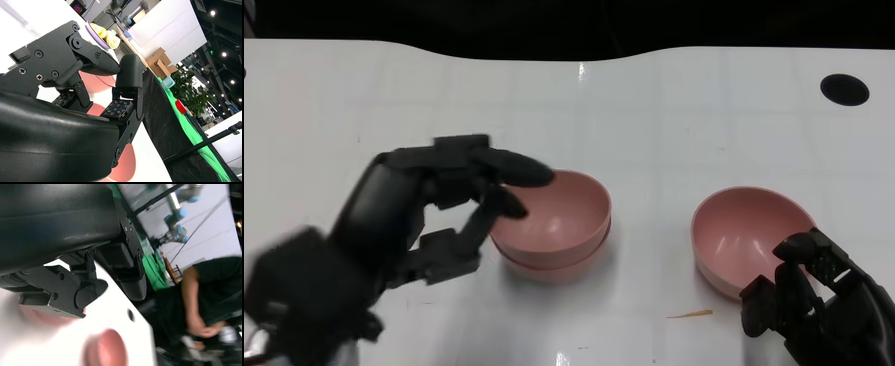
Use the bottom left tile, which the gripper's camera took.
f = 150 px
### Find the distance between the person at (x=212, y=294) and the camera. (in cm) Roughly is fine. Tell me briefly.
From the viewpoint of this photo, the person at (x=212, y=294) is 83cm away.

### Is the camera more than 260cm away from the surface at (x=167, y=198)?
No

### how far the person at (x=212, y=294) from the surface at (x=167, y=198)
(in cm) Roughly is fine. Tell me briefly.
The surface at (x=167, y=198) lies at a distance from the person at (x=212, y=294) of about 77cm.

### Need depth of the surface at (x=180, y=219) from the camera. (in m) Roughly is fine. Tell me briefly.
The surface at (x=180, y=219) is at a depth of 1.17m.

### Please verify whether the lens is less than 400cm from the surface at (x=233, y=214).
Yes

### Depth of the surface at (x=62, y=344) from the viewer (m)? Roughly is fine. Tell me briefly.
In camera coordinates, the surface at (x=62, y=344) has a depth of 0.31m.

